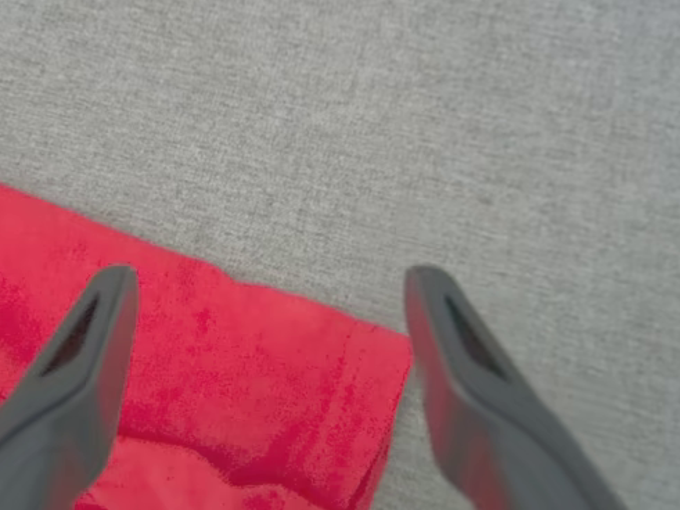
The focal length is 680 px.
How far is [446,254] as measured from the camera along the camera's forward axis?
7.78 inches

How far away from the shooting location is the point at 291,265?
19.7 centimetres

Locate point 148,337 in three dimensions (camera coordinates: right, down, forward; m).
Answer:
(-0.053, 0.023, 0.184)

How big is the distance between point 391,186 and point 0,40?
142 millimetres

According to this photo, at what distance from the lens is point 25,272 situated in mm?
190

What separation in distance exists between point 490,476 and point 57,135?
180 millimetres

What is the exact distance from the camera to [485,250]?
0.20 metres

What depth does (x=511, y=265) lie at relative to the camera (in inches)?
7.75

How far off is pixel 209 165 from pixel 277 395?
0.07 metres

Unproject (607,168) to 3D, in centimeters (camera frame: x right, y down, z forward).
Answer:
(7.6, -2.5, 20.5)

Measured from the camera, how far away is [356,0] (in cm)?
22.2

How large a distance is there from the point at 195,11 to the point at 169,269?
0.298 ft

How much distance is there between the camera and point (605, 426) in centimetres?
18.6

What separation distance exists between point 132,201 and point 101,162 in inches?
0.67

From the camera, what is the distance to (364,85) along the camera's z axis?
0.21 meters

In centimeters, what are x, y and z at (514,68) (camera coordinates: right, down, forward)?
(5.3, -5.7, 21.4)

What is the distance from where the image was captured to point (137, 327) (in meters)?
0.18

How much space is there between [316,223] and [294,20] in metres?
0.07
